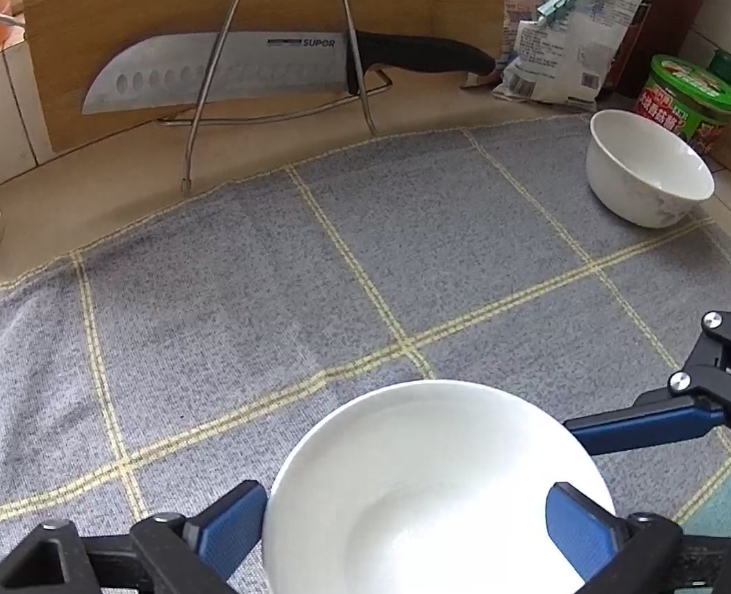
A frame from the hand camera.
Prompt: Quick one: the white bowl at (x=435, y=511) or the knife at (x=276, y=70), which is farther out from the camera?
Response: The knife.

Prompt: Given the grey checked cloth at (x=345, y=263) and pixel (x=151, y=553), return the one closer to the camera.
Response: Pixel (x=151, y=553).

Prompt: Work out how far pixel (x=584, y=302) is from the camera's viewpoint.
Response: 29.0 centimetres.

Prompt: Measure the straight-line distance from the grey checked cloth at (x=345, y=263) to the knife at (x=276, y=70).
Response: 13.5 centimetres.

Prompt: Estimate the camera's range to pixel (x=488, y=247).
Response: 30.9 centimetres.

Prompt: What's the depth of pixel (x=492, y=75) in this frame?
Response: 43.9 centimetres.

